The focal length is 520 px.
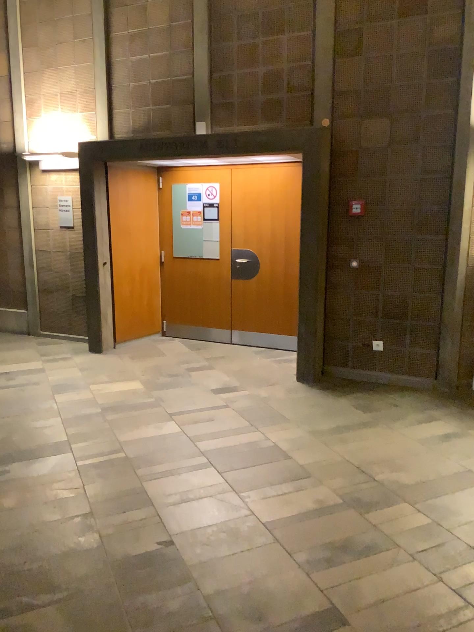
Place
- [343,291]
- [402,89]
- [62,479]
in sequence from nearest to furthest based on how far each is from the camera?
[62,479], [402,89], [343,291]

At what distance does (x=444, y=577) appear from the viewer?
2.23 m

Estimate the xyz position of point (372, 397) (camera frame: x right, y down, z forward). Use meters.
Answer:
(1.16, 0.75, 4.43)

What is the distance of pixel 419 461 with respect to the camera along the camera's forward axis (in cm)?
326

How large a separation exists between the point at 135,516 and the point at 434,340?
311 cm

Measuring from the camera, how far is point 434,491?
292 centimetres

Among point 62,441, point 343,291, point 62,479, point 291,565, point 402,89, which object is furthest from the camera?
point 343,291

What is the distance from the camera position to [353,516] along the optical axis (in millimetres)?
2674

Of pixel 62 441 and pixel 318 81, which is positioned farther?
pixel 318 81

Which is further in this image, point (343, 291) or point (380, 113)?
point (343, 291)

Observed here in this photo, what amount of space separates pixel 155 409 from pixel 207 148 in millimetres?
2418

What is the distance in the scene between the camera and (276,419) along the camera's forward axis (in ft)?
12.9

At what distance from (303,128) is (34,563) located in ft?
13.0

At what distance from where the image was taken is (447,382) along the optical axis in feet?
15.2

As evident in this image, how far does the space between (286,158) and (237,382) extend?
2.08m

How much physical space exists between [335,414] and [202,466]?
1300 millimetres

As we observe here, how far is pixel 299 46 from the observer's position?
470 cm

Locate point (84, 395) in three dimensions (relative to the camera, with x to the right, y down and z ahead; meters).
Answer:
(-1.27, 0.72, 4.38)

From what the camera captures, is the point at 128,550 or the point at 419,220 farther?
the point at 419,220

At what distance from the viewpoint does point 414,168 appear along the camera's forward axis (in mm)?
4461

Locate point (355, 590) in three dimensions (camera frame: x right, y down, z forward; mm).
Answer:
(487, 1145, 2135)

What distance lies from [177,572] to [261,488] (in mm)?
806

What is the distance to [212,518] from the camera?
2.63 metres
